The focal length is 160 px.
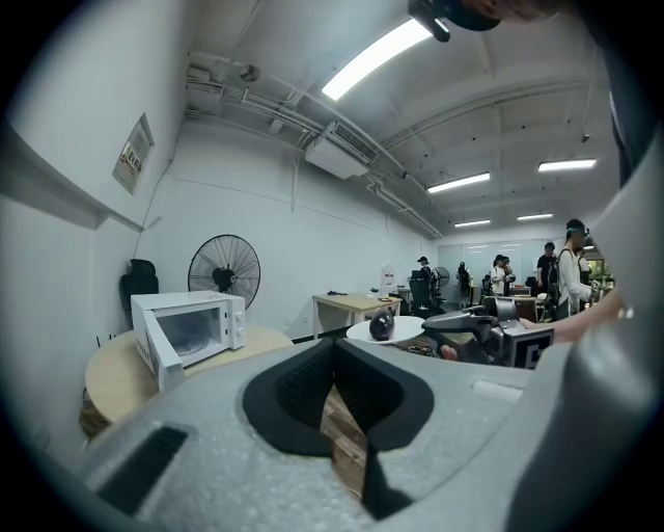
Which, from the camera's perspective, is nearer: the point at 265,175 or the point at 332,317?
the point at 265,175

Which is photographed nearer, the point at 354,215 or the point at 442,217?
the point at 354,215

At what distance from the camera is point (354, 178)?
3.199 meters

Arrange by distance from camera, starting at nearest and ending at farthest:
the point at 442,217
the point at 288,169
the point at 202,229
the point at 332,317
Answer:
the point at 202,229, the point at 288,169, the point at 332,317, the point at 442,217

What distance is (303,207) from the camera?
95.35 inches

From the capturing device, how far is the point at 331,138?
1.865m

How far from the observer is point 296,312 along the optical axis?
233.5 centimetres

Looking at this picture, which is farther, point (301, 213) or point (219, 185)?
point (301, 213)

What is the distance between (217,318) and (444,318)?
2.683 feet

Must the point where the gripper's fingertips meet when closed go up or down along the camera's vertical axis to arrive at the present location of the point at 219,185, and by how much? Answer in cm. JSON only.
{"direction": "up", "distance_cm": 104.6}

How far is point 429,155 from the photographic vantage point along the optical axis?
8.507 ft

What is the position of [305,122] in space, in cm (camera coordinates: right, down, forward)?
(-36.3, -199.0, 174.5)

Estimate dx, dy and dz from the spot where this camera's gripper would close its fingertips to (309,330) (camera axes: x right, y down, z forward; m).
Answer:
(-0.372, 1.065, 2.381)

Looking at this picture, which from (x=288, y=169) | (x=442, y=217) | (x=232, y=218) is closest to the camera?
(x=232, y=218)

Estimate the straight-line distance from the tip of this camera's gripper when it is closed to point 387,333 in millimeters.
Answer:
186

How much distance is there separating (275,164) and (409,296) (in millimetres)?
4108

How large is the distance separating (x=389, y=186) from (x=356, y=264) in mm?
1868

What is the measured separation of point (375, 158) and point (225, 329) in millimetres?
2846

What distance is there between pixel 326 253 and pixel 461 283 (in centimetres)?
491.2

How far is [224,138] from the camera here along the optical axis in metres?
1.558

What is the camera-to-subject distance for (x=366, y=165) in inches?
95.72

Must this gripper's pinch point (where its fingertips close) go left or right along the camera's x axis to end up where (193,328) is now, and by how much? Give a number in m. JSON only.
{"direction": "left", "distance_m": 0.719}

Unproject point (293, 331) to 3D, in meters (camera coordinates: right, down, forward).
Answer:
(-0.596, 1.057, 2.293)

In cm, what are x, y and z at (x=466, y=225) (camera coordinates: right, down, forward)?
(553.7, -156.3, 520.1)

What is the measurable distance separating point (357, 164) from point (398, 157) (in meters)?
1.281

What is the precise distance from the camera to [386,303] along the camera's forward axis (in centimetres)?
207.9

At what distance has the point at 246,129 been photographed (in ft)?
5.502
